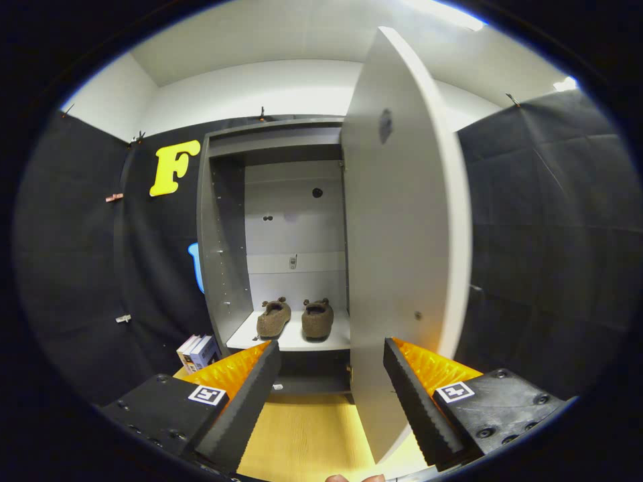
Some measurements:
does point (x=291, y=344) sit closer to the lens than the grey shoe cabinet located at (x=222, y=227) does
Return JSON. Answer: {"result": true}
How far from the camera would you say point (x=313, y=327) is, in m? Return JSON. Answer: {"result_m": 0.526}
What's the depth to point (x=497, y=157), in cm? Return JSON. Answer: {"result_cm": 65.8}
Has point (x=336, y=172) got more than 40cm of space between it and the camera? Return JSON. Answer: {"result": true}
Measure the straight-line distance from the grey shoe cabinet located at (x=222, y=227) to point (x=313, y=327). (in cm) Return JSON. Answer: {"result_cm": 40.0}
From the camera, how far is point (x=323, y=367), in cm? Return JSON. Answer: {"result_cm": 63.2}
